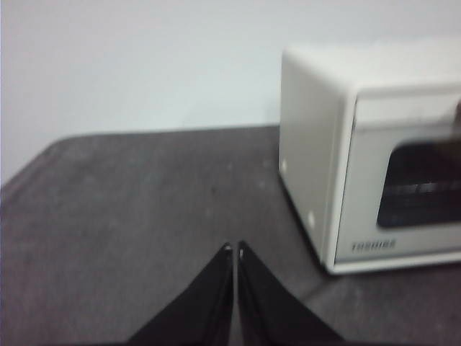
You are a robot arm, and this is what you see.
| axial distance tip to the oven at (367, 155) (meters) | 0.12 |
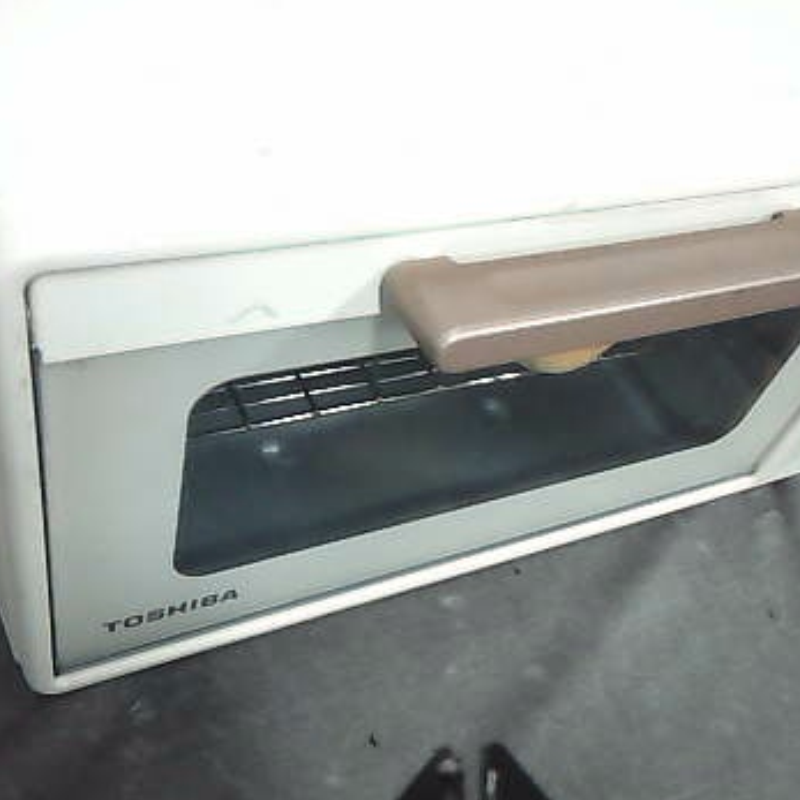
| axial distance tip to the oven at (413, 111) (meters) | 0.15 |
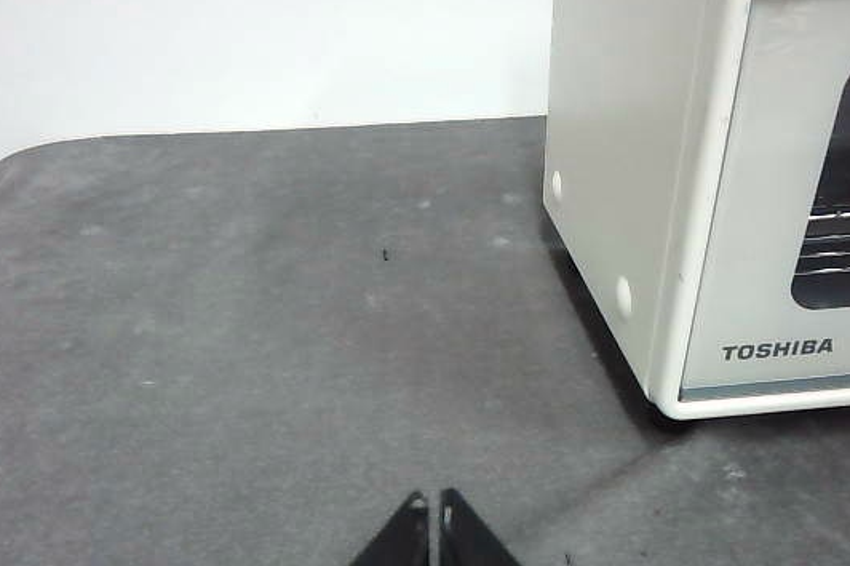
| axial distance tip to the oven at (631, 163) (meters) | 0.17 |
